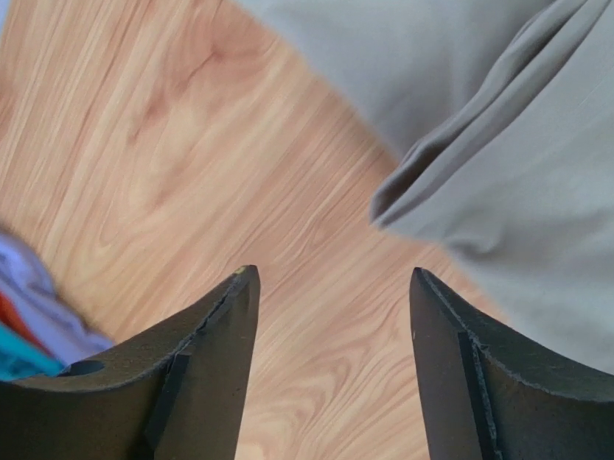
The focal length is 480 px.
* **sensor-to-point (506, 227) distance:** 7.9 inches.
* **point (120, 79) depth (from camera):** 11.6 inches.
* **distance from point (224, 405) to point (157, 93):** 8.8 inches.
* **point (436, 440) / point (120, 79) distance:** 10.8 inches.
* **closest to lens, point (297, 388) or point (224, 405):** Point (224, 405).
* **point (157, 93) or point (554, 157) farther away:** Point (157, 93).
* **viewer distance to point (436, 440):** 4.4 inches.
